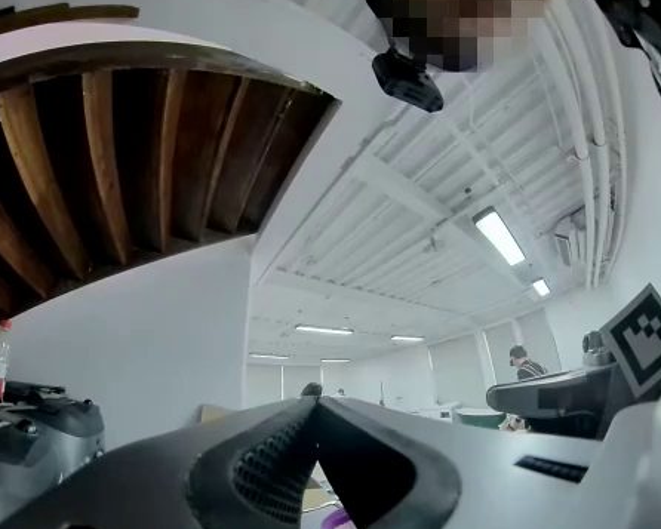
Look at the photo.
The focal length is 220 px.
How much distance separates the camera from point (258, 337) (m)?
~4.24 metres
How much distance separates the camera from point (378, 347) (m)?
~5.10 metres
How much distance separates the camera from point (497, 265) (m)?
~2.40 metres
How much distance separates the camera from point (282, 325) (m)?
~3.95 metres
How much distance separates the camera from point (414, 304) (m)?
~3.76 metres
